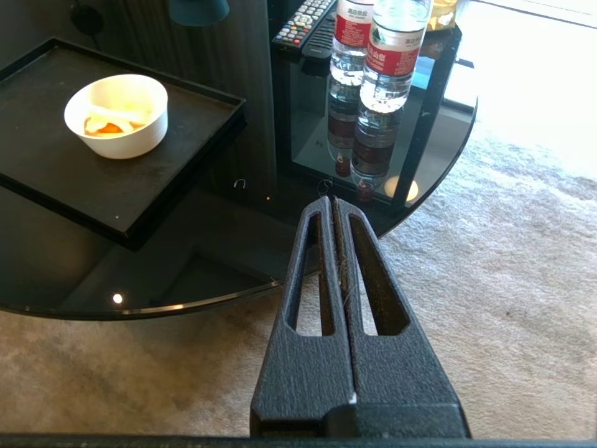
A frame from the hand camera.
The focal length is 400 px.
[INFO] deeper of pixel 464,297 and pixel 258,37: Pixel 464,297
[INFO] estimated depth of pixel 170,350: 31.2 in
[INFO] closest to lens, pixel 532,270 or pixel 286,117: Pixel 286,117
